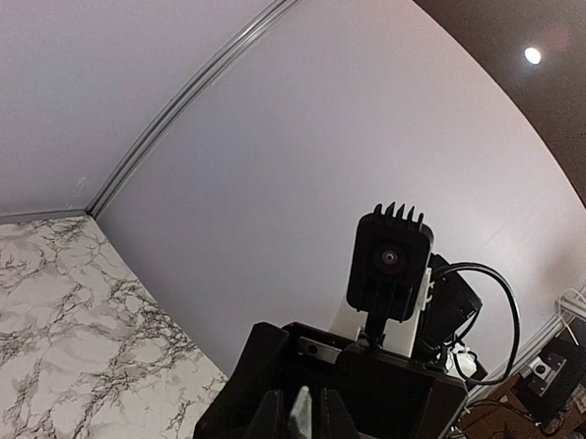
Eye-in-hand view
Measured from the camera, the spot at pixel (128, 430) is 0.405 m away.
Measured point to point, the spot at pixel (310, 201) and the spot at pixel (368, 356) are 0.569 m apart.
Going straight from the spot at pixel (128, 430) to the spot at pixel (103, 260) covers 0.399 m.
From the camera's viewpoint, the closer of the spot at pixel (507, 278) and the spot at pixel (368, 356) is the spot at pixel (368, 356).
